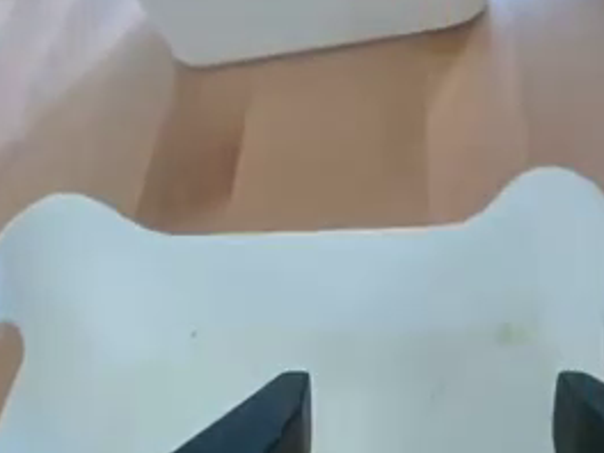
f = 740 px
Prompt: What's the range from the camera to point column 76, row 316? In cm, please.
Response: 27.4 cm

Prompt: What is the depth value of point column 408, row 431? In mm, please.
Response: 252 mm

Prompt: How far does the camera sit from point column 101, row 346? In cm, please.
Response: 28.7 cm

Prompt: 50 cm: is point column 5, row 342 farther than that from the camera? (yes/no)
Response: no

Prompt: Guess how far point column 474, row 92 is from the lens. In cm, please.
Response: 35.9 cm

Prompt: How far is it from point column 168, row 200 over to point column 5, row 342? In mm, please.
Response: 121 mm

